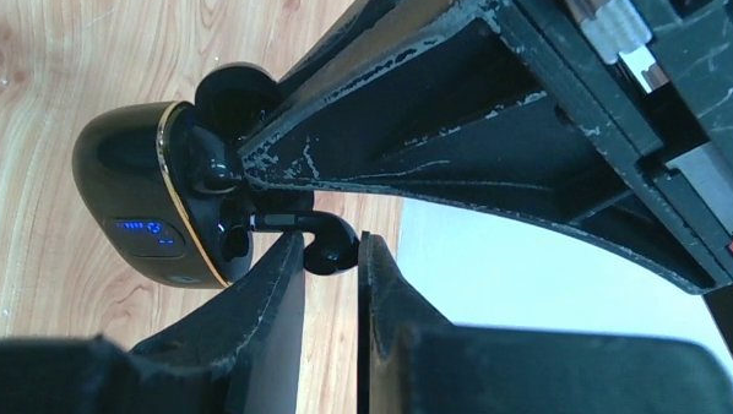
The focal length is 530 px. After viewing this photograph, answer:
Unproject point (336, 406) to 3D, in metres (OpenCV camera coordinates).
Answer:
(-0.029, 0.187, 0.501)

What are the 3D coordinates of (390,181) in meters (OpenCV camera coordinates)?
(0.006, -0.006, 0.132)

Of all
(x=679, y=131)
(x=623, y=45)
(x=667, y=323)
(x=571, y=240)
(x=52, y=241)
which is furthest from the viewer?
(x=571, y=240)

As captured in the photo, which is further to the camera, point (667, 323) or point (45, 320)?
point (667, 323)

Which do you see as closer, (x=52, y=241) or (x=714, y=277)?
(x=714, y=277)

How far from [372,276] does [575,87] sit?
52mm

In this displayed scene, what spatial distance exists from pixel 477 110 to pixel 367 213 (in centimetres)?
42.4

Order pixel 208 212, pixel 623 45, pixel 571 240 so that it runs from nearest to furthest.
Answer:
pixel 623 45 → pixel 208 212 → pixel 571 240

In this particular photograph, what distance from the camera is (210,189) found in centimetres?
12.1

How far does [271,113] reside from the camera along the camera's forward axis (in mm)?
131

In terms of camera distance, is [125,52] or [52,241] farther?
[125,52]

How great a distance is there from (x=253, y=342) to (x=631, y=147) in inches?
3.06

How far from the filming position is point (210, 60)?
13.08 inches

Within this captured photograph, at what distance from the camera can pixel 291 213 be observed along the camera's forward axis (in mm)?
143

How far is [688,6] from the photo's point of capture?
0.073m

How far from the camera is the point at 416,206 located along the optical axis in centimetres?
59.7

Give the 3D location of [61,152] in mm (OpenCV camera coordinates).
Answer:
(-151, -27, 251)

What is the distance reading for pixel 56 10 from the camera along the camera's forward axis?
24.3 cm

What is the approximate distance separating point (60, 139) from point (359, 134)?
19.8cm

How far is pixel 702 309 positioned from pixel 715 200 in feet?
1.412

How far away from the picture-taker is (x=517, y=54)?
0.089 meters

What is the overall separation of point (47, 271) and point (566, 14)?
259mm

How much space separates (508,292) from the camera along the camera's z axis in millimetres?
542
